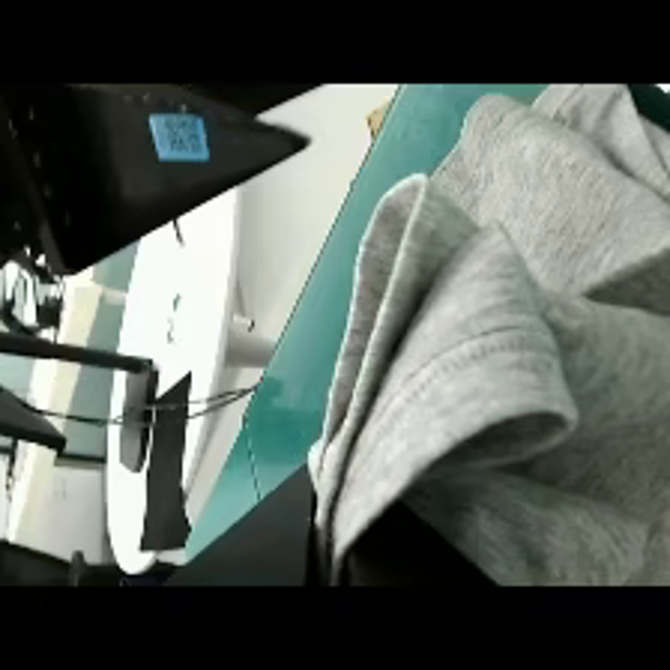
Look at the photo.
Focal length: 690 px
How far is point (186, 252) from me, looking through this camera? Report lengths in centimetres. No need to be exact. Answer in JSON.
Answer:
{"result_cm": 110}
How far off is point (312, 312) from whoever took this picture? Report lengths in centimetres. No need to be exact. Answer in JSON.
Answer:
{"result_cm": 49}
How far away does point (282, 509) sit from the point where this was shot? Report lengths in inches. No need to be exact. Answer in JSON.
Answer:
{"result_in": 5}
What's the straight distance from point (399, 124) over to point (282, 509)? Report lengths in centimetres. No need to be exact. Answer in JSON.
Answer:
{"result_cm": 32}
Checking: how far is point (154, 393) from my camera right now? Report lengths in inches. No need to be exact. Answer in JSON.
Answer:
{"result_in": 45}
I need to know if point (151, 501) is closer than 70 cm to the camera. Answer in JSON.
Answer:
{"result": false}
